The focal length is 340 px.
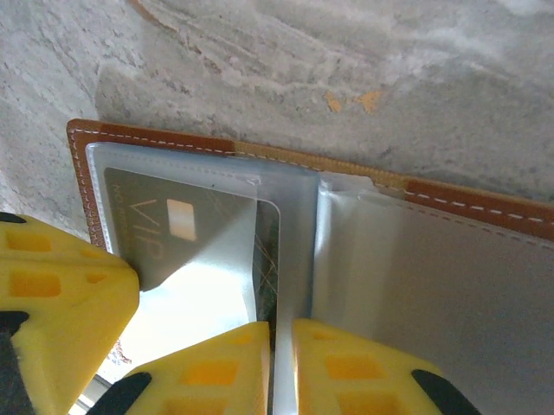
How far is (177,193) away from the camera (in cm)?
8.5

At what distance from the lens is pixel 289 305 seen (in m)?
0.084

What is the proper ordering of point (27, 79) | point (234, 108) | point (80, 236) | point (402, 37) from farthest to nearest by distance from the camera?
point (80, 236), point (27, 79), point (234, 108), point (402, 37)

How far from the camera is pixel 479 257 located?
0.065m

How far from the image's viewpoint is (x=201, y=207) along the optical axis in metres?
0.083

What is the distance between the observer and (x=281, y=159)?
82 millimetres

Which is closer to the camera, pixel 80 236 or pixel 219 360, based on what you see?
pixel 219 360

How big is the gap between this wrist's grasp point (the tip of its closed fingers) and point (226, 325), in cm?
1.7

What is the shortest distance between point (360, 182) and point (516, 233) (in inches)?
1.18

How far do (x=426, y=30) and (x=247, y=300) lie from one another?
0.073 metres

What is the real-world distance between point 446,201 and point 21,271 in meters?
0.098

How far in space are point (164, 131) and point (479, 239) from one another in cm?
8.0

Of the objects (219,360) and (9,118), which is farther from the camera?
(9,118)

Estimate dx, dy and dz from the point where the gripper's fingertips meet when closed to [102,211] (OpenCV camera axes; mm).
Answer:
(-55, -34, 11)

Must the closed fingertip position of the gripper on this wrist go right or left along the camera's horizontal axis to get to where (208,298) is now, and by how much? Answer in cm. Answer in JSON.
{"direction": "left", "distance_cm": 2.1}

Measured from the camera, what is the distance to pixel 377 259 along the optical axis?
74mm

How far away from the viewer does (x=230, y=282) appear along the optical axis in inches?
3.52

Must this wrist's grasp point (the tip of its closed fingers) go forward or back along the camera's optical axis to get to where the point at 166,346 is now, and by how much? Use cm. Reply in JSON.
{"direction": "forward", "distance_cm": 2.7}

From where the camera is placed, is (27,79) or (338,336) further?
(27,79)

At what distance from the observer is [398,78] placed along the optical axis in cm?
6.6

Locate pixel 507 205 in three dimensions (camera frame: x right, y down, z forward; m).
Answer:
(0.043, 0.000, 0.062)

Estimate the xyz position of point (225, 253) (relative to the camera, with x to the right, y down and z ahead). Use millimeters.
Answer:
(-13, 12, 86)

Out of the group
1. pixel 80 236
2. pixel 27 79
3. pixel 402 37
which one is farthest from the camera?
pixel 80 236

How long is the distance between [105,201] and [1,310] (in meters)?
0.040

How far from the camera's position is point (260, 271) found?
0.083 metres

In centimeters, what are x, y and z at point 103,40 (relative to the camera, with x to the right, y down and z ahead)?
(-4.9, -4.7, 9.3)

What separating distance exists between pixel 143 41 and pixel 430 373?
10.1cm
